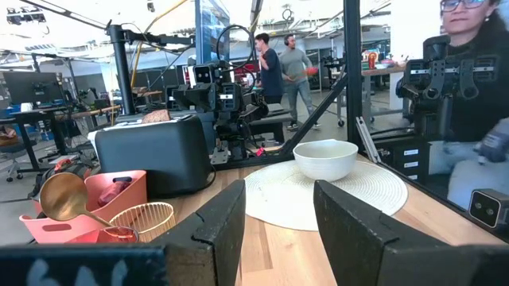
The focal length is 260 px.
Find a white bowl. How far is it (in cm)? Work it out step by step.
Location: (320, 165)
Opposite edges: (296, 160), (355, 160)
Span in pixels = 355 - 296 = 59 px
Actual span ≈ 12.9 cm
Depth = focal length · actual span / span in pixels = 260 · 12.9 / 59 = 56.8 cm
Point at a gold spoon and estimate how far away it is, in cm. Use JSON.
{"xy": [64, 195], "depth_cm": 27.5}
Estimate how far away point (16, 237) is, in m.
2.11
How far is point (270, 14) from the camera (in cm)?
433.6
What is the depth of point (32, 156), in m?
3.28
